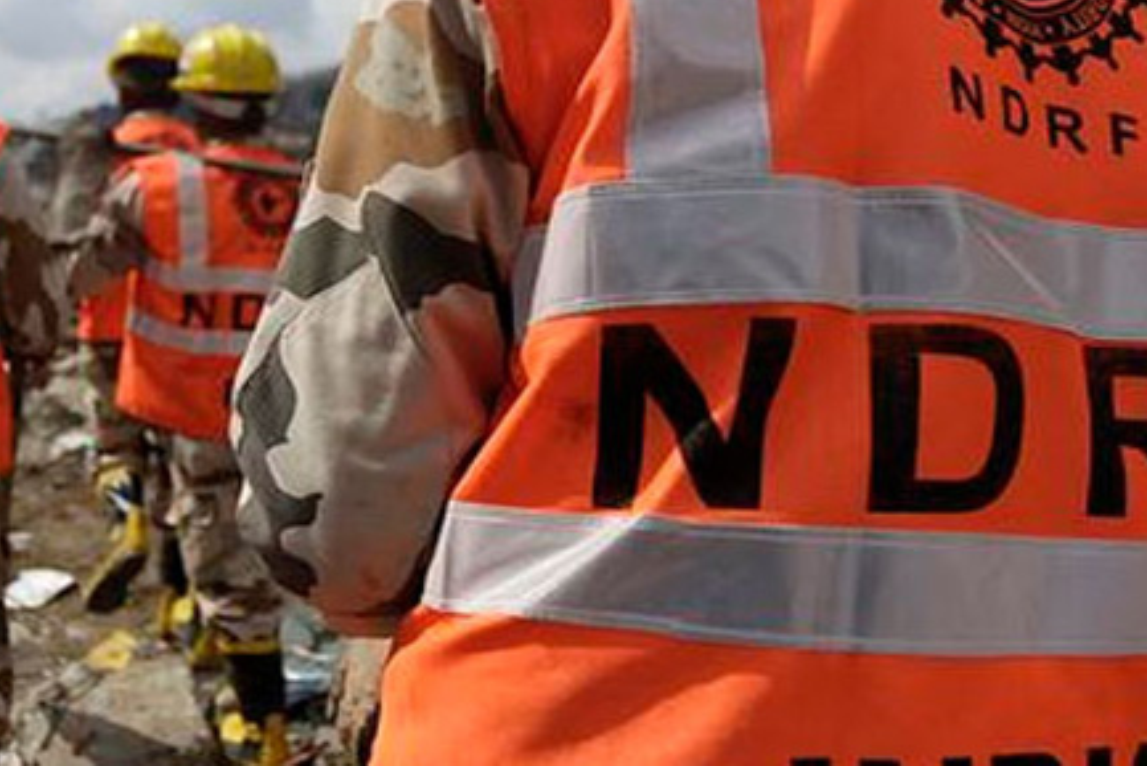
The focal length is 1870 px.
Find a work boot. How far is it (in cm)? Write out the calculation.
Location: (123, 539)
Edges: (109, 610), (125, 465)
Span in the image = √((125 − 109)² + (610 − 465)²) = 146 px
Physical span ≈ 30.9 cm
Distance = focal length × physical span / span in the image = 1870 × 30.9 / 146 = 395.8 cm
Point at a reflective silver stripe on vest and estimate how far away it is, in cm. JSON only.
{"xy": [830, 584], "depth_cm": 114.0}
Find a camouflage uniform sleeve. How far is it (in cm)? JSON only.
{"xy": [388, 295], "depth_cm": 119.2}
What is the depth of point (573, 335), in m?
1.154
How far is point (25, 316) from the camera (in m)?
2.503
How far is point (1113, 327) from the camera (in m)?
1.213
